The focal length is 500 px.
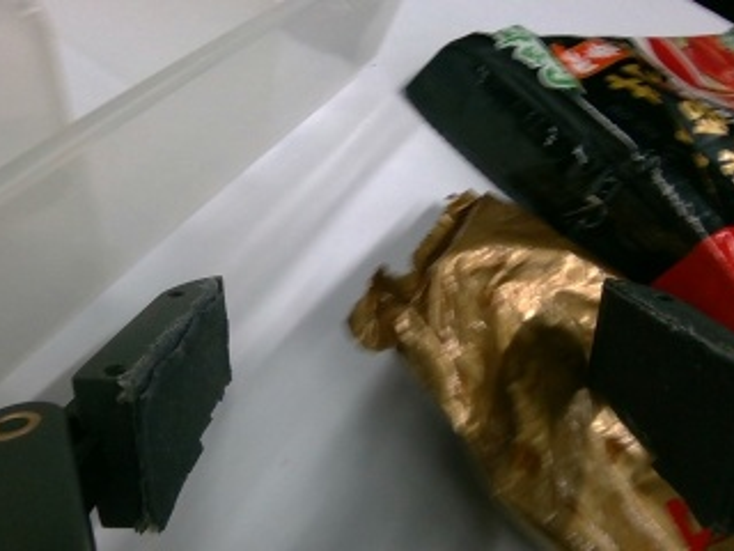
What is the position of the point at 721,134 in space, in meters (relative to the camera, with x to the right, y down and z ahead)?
(0.124, -0.049, 0.173)

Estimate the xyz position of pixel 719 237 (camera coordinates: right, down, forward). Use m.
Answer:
(0.092, -0.010, 0.129)

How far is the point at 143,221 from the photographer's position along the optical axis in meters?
0.103

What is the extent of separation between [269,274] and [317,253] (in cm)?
1.5

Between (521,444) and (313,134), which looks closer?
(521,444)

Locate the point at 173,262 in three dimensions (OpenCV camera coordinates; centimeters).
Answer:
(-4.6, -0.3, 11.7)

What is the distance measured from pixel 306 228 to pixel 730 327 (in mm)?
113

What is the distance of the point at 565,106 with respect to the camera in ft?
0.498

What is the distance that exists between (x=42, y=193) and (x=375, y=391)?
7.7 cm

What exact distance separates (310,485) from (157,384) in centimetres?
4.9

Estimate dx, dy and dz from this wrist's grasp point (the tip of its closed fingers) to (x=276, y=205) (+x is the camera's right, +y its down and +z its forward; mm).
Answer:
(-34, -27, 23)

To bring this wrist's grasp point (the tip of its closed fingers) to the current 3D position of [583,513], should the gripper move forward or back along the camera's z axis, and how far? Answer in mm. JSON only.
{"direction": "back", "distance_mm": 21}

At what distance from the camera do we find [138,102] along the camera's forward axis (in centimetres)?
7.4

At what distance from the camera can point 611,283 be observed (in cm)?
8.8

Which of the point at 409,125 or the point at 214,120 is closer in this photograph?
the point at 214,120

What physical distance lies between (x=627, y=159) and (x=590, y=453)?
0.091m

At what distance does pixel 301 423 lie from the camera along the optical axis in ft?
0.350

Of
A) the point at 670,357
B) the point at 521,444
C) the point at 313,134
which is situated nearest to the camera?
the point at 670,357

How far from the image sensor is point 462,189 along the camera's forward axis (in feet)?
0.539

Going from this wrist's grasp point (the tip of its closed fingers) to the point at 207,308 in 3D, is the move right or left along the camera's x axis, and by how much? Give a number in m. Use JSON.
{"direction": "left", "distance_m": 0.035}

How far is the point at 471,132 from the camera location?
0.168 m

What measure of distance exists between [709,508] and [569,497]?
0.029 meters

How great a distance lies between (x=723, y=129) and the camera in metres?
0.175

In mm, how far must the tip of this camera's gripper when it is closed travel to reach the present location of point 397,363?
16

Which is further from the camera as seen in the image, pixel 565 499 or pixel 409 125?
pixel 409 125

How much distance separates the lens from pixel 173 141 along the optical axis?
0.091 m

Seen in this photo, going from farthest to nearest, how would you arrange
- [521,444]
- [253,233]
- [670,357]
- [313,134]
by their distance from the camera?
[313,134], [253,233], [521,444], [670,357]
